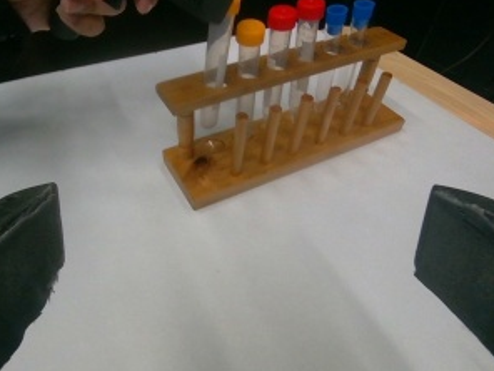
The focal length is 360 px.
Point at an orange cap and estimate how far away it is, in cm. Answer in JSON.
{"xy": [249, 27], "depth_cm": 25.9}
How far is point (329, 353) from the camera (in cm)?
22.3
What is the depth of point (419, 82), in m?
0.48
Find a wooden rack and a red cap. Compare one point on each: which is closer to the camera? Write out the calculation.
Wooden rack: at (222, 164), depth ≈ 32.1 cm
Red cap: at (281, 14), depth ≈ 26.5 cm
Depths: 26.5 < 32.1
Answer: red cap
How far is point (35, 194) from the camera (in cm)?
7.9
